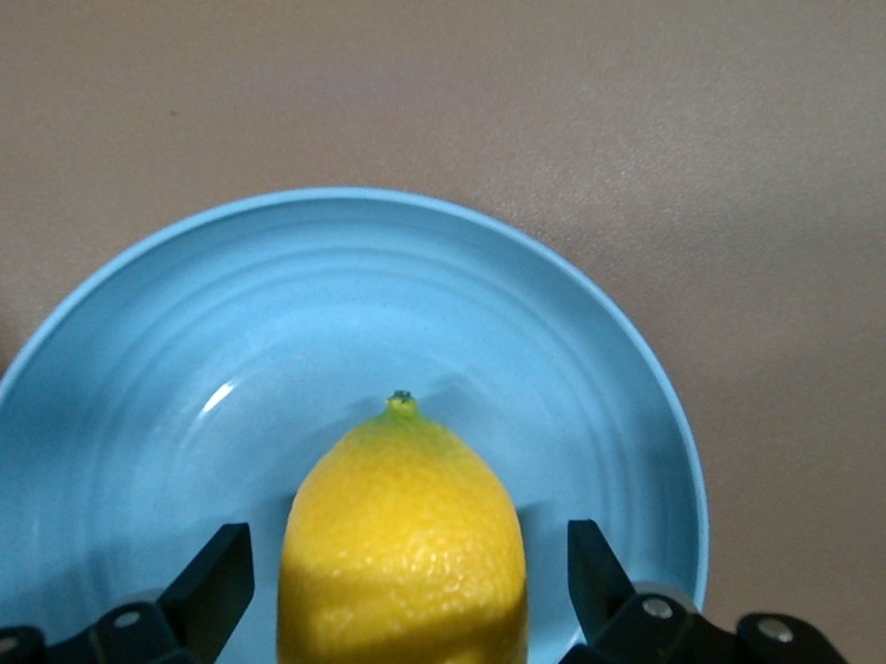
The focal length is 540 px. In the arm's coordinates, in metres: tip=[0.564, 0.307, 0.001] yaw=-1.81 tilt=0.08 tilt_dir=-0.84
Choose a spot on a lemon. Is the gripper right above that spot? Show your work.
Lemon: at (404, 563)
Where the gripper would land: (411, 529)
Error right in the image ≈ 0.000 m
Error up in the image ≈ 0.016 m (measured in the arm's xy plane; from this camera angle, the point appears below the landing spot)
Image right, in the arm's axes = (cos(yaw), sin(yaw)) = (cos(-1.81), sin(-1.81)) = (-0.237, -0.972)
Image up, in the arm's axes = (-sin(yaw), cos(yaw)) = (0.972, -0.237)
Move = error right · image right + error up · image up = 0.000 · (-0.237, -0.972) + 0.016 · (0.972, -0.237) = (0.016, -0.004) m
Goal = tip + move = (0.564, 0.307) + (0.016, -0.004) = (0.580, 0.303) m
Distance to move = √(0.016² + (-0.004)²) = 0.016 m
Lined up (within 0.02 m)? 0.016 < 0.02, so yes
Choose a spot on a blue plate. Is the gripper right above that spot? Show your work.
Blue plate: at (170, 407)
Where the gripper would land: (411, 529)
Error right in the image ≈ -0.066 m
Error up in the image ≈ 0.040 m
Image right, in the arm's axes = (cos(yaw), sin(yaw)) = (cos(-1.81), sin(-1.81)) = (-0.237, -0.972)
Image up, in the arm's axes = (-sin(yaw), cos(yaw)) = (0.972, -0.237)
Move = error right · image right + error up · image up = -0.066 · (-0.237, -0.972) + 0.040 · (0.972, -0.237) = (0.055, 0.055) m
Goal = tip + move = (0.564, 0.307) + (0.055, 0.055) = (0.619, 0.362) m
Distance to move = √(0.055² + 0.055²) = 0.078 m
Lined up (within 0.02 m)? 0.078 ≥ 0.02, so no
